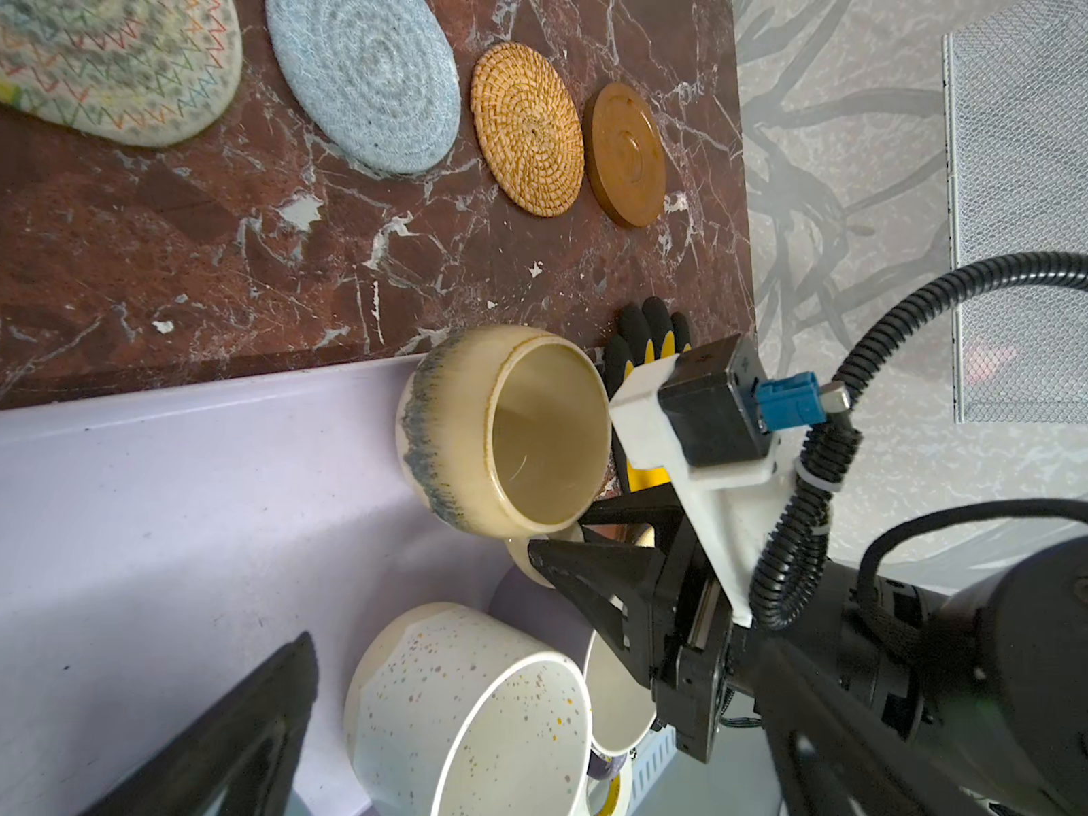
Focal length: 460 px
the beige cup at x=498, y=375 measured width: 11 centimeters
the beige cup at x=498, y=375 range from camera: 19 centimeters
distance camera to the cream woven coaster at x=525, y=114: 32 centimeters
